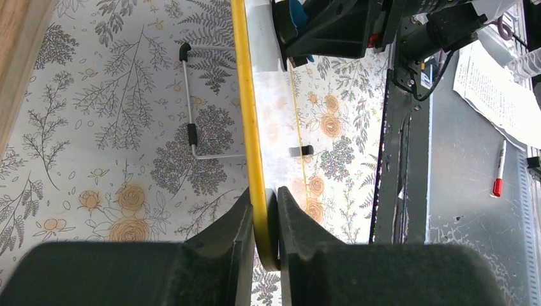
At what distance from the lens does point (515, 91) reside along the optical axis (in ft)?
2.526

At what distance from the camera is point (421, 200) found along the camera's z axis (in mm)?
504

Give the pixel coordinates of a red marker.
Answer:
(499, 172)

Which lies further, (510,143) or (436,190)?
(510,143)

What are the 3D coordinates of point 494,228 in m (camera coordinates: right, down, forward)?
(0.481, 0.159, 0.587)

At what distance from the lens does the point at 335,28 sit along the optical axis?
249 millimetres

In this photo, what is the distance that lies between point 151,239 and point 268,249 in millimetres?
236

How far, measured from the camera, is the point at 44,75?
290 millimetres

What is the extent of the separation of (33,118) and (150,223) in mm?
160

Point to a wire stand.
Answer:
[189, 102]

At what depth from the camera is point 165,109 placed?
1.111 feet

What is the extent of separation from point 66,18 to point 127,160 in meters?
0.178

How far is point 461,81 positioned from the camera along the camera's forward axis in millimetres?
657

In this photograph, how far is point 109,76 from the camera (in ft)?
1.044

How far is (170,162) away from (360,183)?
0.296 metres

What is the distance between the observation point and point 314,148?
0.425 metres

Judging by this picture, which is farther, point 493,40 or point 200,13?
point 493,40

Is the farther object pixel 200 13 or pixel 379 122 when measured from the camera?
pixel 379 122

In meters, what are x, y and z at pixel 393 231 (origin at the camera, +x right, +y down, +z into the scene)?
(0.204, 0.128, 0.458)
